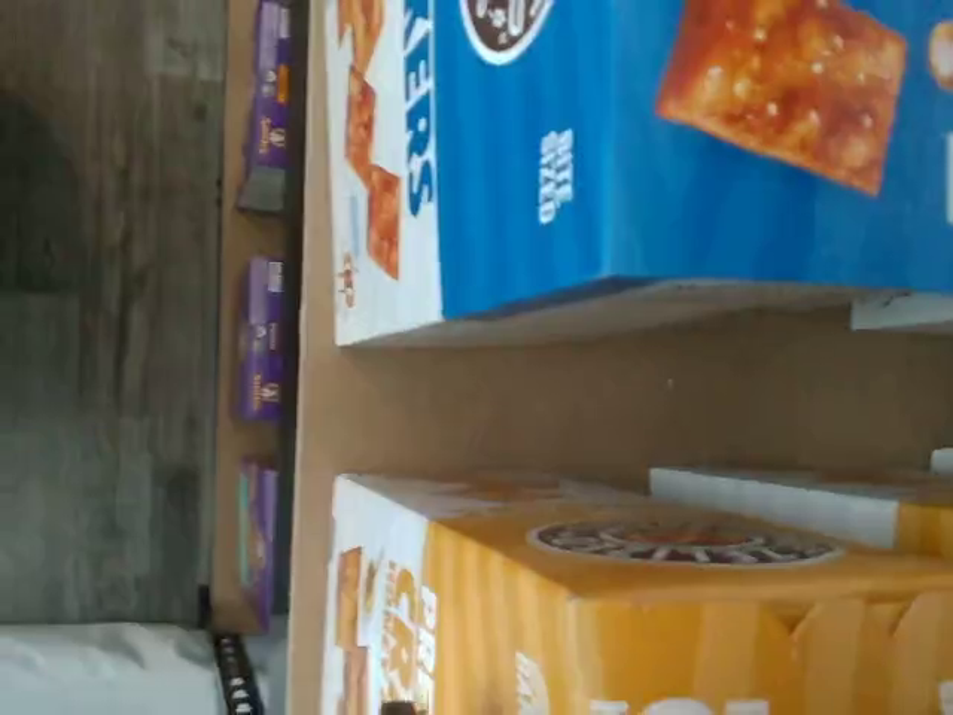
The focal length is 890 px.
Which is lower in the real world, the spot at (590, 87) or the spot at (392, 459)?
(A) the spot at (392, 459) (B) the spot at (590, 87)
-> (A) the spot at (392, 459)
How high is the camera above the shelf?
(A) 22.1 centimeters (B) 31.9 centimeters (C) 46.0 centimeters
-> (B) 31.9 centimeters
